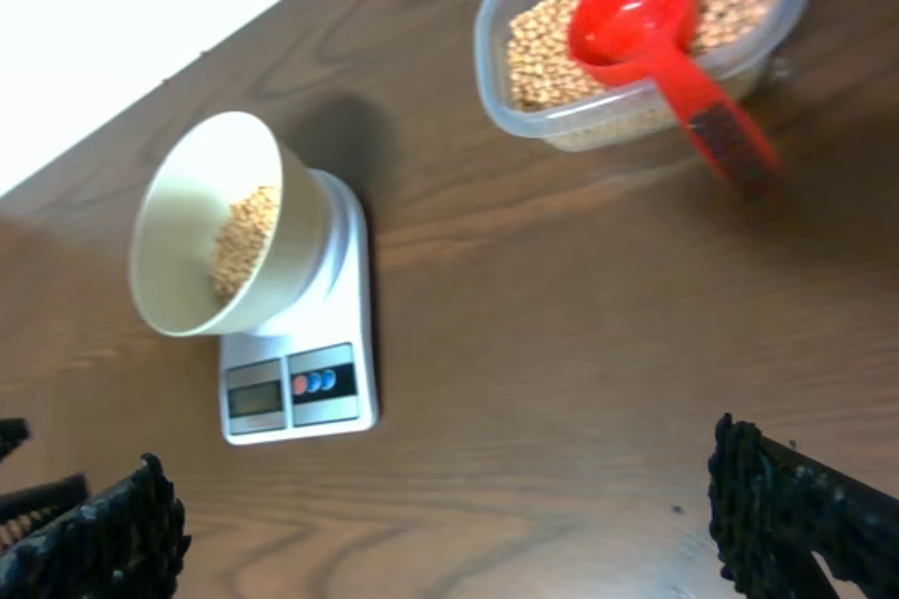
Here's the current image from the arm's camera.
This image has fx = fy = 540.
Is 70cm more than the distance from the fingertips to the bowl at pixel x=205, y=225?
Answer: yes
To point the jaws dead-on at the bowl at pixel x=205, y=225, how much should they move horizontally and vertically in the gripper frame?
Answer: 18.7cm left; 6.3cm down
